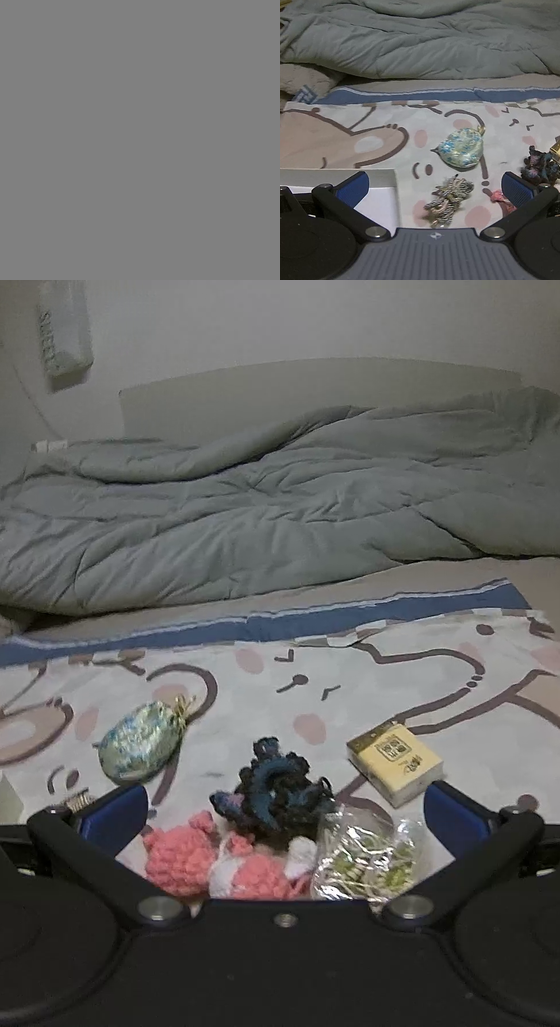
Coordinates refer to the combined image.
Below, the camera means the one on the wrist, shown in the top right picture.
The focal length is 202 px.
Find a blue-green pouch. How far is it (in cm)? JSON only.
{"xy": [461, 151], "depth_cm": 37.1}
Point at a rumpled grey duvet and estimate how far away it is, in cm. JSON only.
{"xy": [441, 38], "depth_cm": 69.0}
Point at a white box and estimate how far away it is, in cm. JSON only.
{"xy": [382, 174], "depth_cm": 31.4}
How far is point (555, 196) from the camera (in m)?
0.078
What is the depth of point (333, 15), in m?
0.607
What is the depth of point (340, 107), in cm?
46.0
